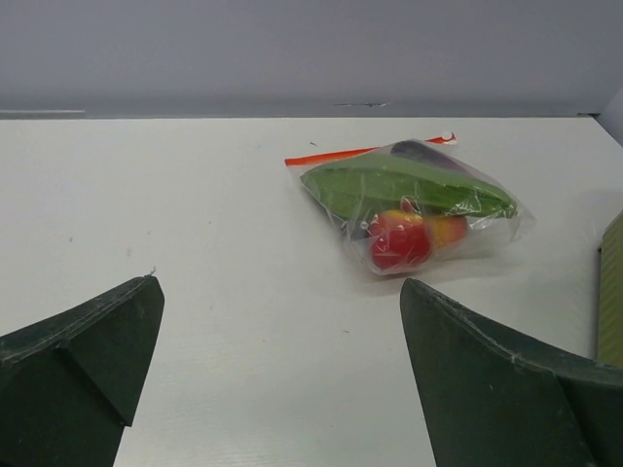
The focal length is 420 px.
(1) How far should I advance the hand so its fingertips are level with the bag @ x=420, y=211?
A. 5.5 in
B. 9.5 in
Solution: B
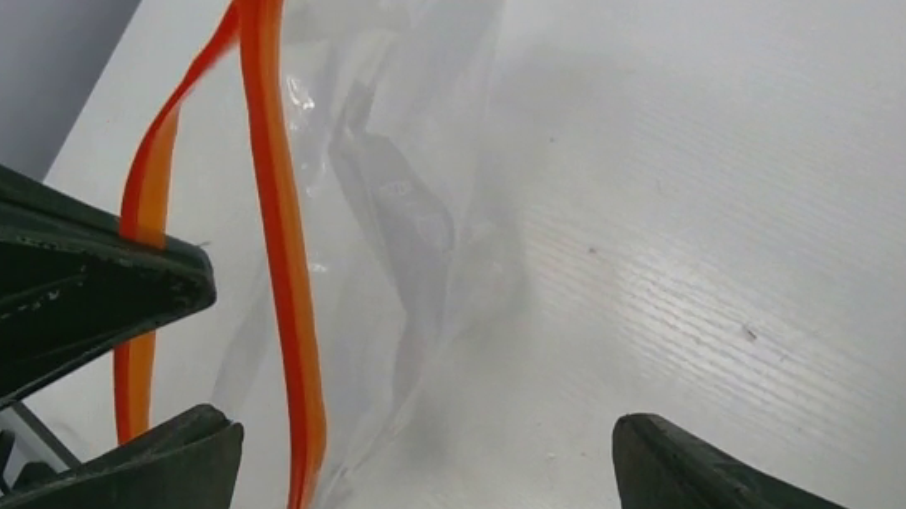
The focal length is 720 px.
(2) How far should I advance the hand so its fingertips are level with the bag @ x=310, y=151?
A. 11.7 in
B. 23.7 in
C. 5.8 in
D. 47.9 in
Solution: A
